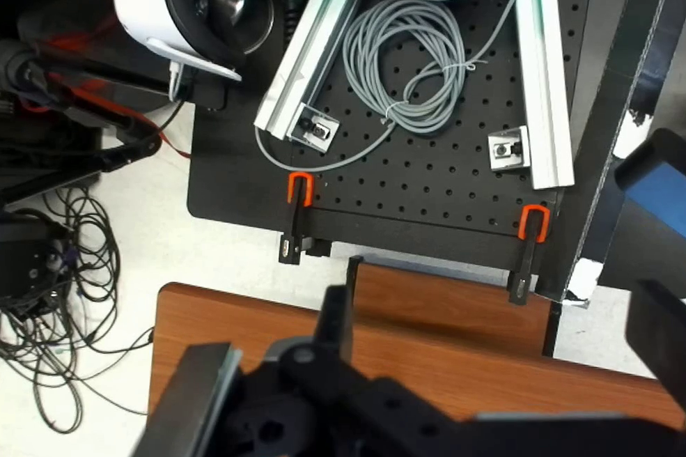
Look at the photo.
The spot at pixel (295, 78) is 0.026 m above the table.
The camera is 0.582 m above the table.
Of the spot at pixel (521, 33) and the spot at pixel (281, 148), the spot at pixel (521, 33) is higher.
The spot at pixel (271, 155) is 0.000 m above the table.
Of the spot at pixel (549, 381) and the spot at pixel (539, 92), the spot at pixel (539, 92) is lower.
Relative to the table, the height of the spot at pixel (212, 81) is 0.028 m.
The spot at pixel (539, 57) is 0.023 m above the table.
